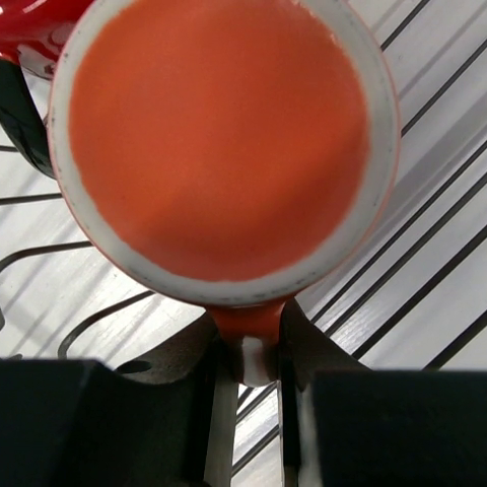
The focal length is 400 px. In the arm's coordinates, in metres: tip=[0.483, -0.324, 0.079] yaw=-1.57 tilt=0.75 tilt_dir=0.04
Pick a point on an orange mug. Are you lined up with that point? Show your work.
Orange mug: pixel (219, 137)
Where the gripper would land, going straight down: (259, 293)
Error right in the image ≈ -0.001 m
Error up in the image ≈ 0.047 m
Image right, in the arm's axes = (cos(yaw), sin(yaw)) = (cos(-1.57), sin(-1.57)) = (0.001, -1.000)
Image up, in the arm's axes = (-sin(yaw), cos(yaw)) = (1.000, 0.001)
Move = error right * image right + error up * image up = -0.001 * (0.001, -1.000) + 0.047 * (1.000, 0.001) = (0.047, 0.001) m
Target = tip + move = (0.483, -0.324) + (0.047, 0.001) = (0.530, -0.323) m
Length of the move = sqrt(0.047^2 + 0.001^2) = 0.047 m
Lined up (within 0.02 m)? 0.047 >= 0.02, so no
